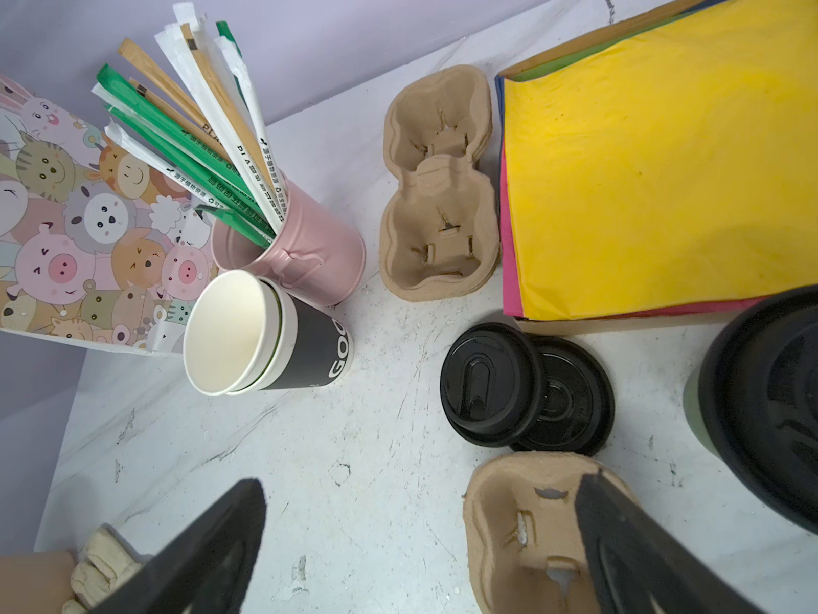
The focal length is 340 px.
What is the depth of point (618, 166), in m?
0.241
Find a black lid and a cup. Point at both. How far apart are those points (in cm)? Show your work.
Black lid: pixel (492, 378), depth ≈ 25.7 cm
Cup: pixel (304, 346), depth ≈ 28.0 cm
Offset in the image plane ≈ 14.8 cm
Depth offset = 28.0 - 25.7 = 2.3 cm
Distance = √(offset in the image plane² + depth offset²) = √(14.8² + 2.3²) = 15.0 cm
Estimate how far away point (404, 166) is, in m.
0.337
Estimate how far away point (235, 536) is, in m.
0.083
